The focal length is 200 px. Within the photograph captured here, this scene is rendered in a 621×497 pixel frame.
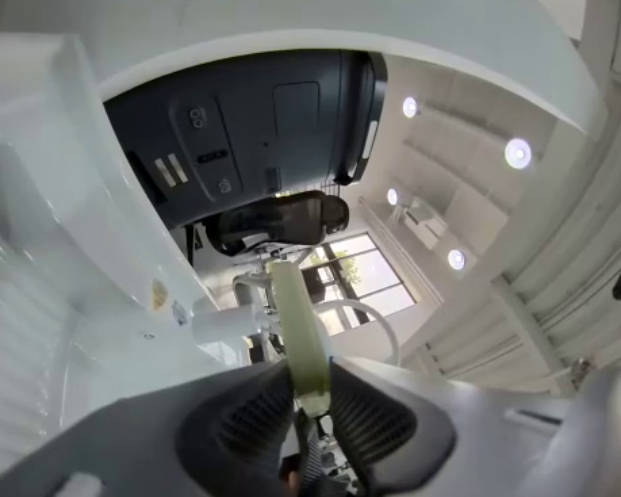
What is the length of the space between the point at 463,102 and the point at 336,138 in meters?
5.643

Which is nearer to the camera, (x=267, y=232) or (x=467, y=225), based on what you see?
(x=267, y=232)

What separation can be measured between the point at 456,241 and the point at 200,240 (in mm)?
5708

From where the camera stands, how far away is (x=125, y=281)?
0.584 feet

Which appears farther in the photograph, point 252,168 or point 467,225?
point 467,225

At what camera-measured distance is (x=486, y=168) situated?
3.717 meters

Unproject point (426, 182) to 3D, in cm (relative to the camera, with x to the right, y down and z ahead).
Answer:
(347.0, -201.7, 554.7)

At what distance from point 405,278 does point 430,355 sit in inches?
127.63

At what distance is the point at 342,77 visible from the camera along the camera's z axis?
0.448 meters

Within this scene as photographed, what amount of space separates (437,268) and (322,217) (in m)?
5.417

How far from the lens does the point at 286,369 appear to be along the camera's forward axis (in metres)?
0.091

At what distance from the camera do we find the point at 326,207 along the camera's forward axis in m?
1.164

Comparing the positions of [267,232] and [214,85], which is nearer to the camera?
[214,85]

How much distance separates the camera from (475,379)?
1970mm

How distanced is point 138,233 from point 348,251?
6.655m

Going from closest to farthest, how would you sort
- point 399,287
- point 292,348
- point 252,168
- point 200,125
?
point 292,348
point 200,125
point 252,168
point 399,287

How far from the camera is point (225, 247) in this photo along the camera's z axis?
121.5cm

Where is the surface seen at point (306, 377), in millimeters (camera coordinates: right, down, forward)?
(-2, 65, 91)

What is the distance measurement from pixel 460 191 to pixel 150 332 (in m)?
6.100

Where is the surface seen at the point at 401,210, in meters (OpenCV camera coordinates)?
(2.873, -1.225, 6.166)

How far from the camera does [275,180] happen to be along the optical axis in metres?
0.668

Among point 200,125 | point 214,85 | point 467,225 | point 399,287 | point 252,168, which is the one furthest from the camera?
point 399,287

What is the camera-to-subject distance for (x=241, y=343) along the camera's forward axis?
19.43 inches
